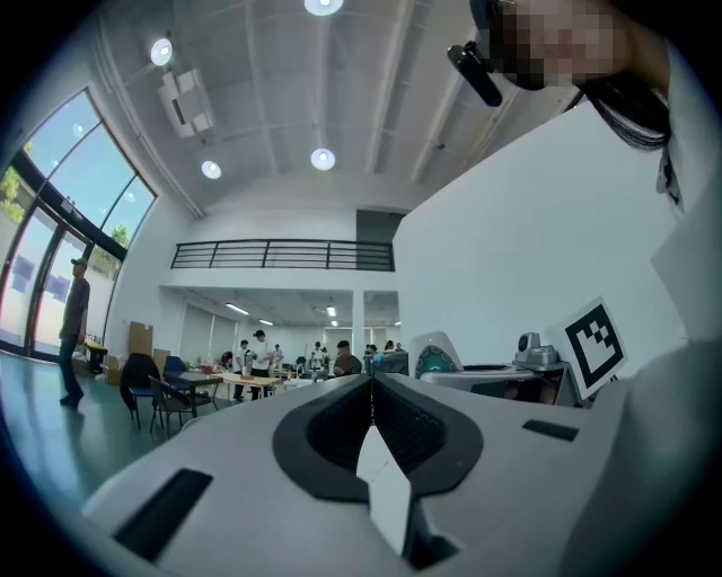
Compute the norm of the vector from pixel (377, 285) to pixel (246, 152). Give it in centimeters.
The distance is about 530.5 centimeters.
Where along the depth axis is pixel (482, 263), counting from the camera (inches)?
I'd say 59.7 inches.
